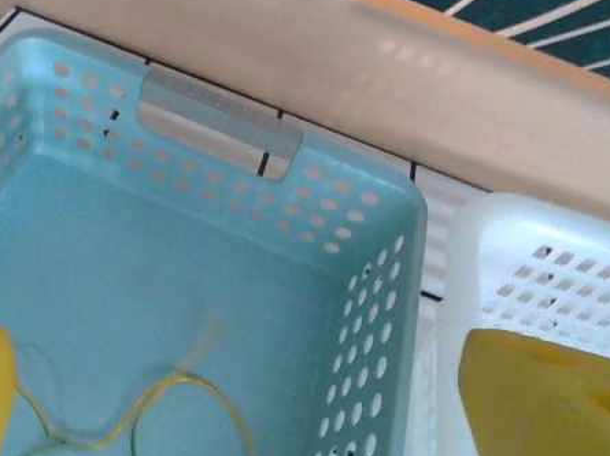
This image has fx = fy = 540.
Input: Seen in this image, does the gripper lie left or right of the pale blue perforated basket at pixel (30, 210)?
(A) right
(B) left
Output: (A)
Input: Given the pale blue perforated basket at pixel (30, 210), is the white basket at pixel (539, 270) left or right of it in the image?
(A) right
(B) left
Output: (A)
